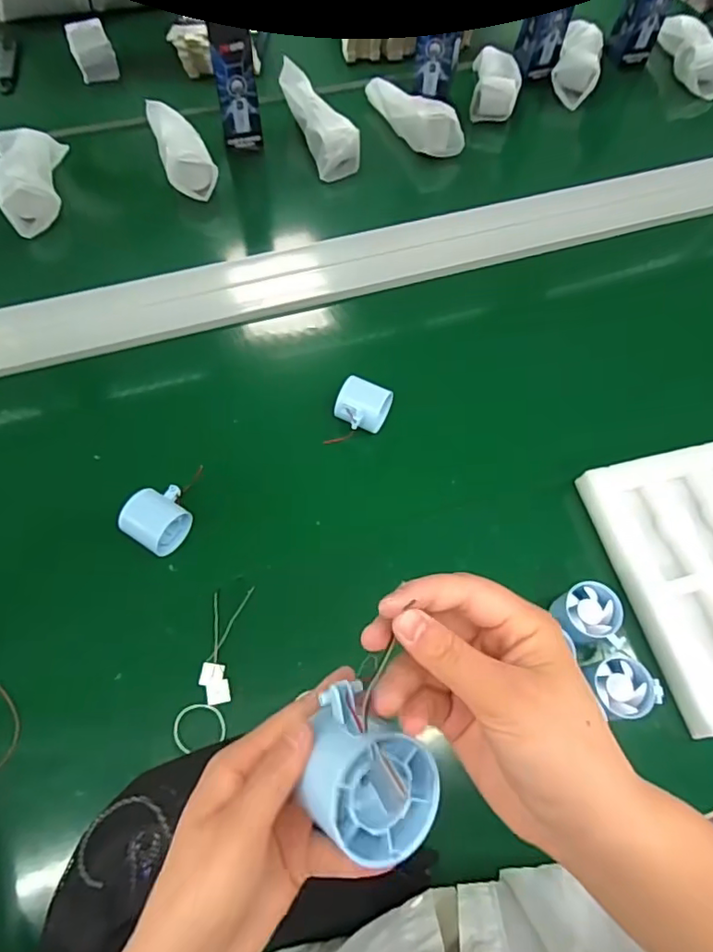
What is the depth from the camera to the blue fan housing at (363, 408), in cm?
68.1
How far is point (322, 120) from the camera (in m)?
0.870
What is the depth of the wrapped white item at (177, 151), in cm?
87.9
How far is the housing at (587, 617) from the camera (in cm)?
56.3
